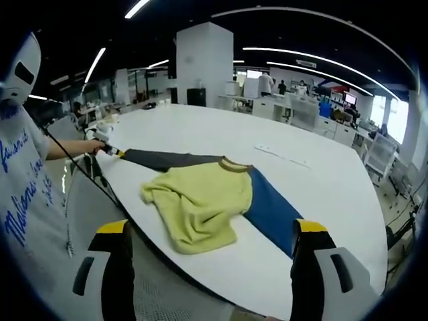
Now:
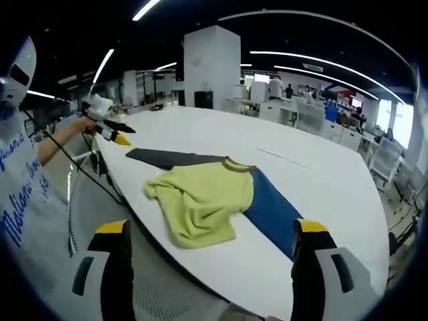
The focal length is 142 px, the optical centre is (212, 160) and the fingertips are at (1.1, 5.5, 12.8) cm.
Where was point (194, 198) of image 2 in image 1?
[193, 201]
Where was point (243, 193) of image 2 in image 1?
[242, 195]
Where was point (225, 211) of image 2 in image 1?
[225, 214]
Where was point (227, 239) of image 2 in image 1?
[229, 243]
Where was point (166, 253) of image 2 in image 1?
[166, 258]
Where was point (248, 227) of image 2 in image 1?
[249, 229]
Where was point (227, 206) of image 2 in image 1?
[226, 209]
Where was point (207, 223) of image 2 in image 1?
[208, 228]
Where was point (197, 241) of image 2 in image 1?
[198, 246]
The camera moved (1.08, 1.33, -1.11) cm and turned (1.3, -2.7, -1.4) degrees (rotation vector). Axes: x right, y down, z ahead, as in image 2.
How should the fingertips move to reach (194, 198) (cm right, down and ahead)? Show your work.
Match in image 1: (193, 201)
Lens distortion: small
Corrected for the turn = (193, 201) rotated by (-1.3, 2.7, 1.4) degrees = (199, 204)
Disparity in y = 204 - 198 = 6 px, too small to triangulate
Estimated depth ~ 37.3 cm
Right of the camera ~ -4.6 cm
Down from the camera ~ 10.2 cm
Offset = (right, down, depth) - fingertips = (-4.6, 10.2, 37.3) - (1.1, 5.5, 12.8) = (-5.7, 4.7, 24.5) cm
Would the fingertips close on that exact spot? no
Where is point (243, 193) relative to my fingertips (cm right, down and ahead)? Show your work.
Match in image 1: (242, 195)
Lens distortion: small
Corrected for the turn = (242, 195) rotated by (-1.3, 2.7, 1.4) degrees = (248, 200)
Disparity in y = 200 - 193 = 7 px, too small to triangulate
Estimated depth ~ 37.2 cm
Right of the camera ~ 8.6 cm
Down from the camera ~ 8.9 cm
Offset = (right, down, depth) - fingertips = (8.6, 8.9, 37.2) - (1.1, 5.5, 12.8) = (7.5, 3.4, 24.4) cm
Would the fingertips close on that exact spot? no
